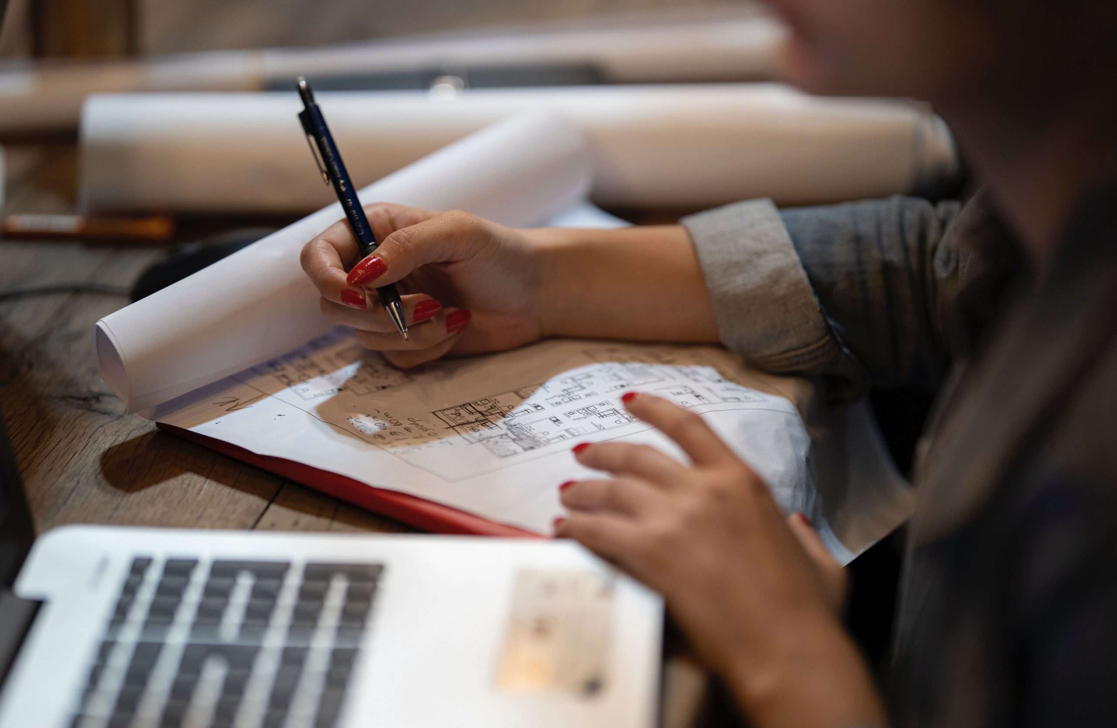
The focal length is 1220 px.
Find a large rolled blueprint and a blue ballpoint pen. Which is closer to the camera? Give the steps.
Large rolled blueprint: at (421, 124), depth ≈ 85.1 cm
Blue ballpoint pen: at (345, 194), depth ≈ 65.1 cm
Compare the depths: 65.1 < 85.1
Answer: blue ballpoint pen
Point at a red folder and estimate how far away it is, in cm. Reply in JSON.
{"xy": [363, 493], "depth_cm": 55.4}
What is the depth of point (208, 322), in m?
0.621
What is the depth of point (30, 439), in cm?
61.3
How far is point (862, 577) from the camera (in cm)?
79.5
